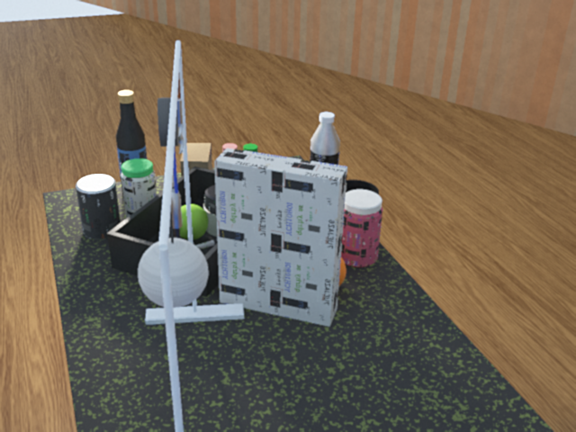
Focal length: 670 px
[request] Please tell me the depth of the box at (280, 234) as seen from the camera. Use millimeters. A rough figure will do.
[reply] 1032 mm
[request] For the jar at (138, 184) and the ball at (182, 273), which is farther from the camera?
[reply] The jar
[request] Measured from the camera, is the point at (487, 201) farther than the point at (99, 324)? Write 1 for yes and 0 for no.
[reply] 1
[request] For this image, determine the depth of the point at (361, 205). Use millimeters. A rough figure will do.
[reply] 1178 mm
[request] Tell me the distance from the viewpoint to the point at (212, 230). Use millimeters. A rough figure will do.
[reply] 1313 mm
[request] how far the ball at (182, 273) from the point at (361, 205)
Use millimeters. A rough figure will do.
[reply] 669 mm
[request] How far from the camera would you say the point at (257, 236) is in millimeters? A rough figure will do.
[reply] 1046 mm
